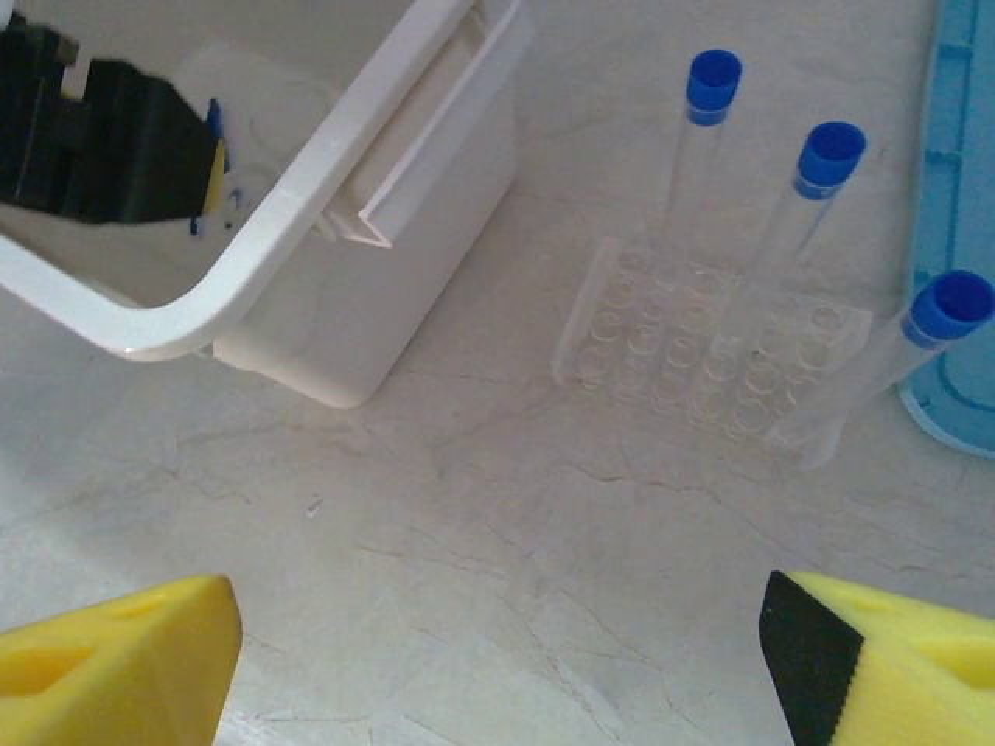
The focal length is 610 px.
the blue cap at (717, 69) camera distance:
0.18 m
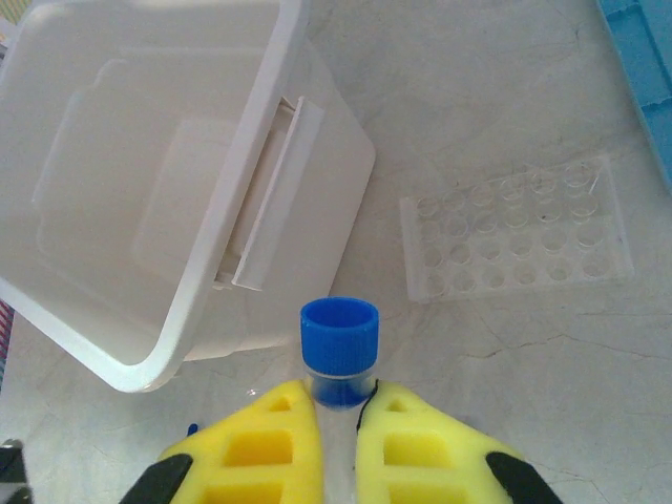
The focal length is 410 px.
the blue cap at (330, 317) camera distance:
0.08 m
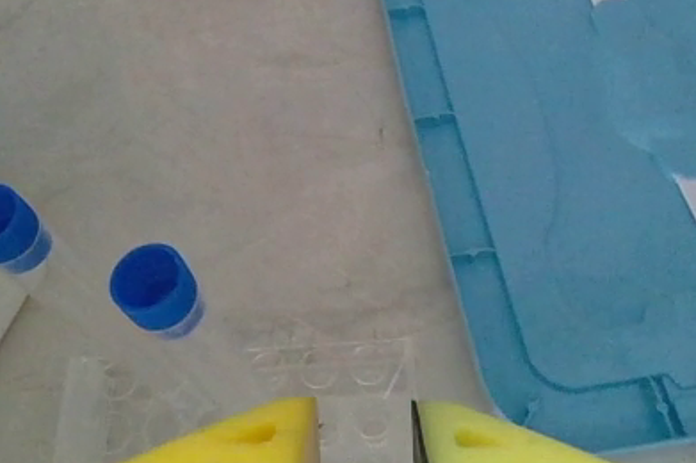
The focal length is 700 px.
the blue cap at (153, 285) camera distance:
0.14 m
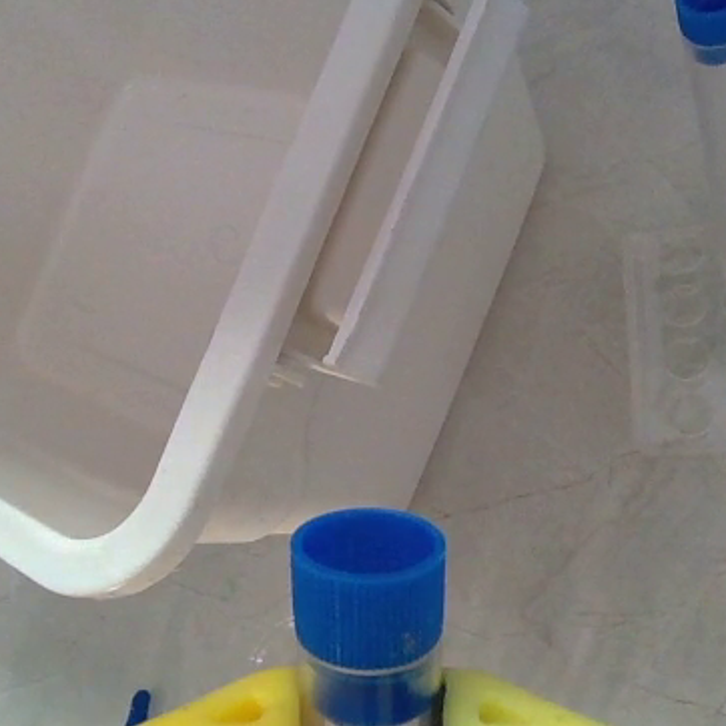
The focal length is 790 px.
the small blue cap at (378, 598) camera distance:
0.07 m
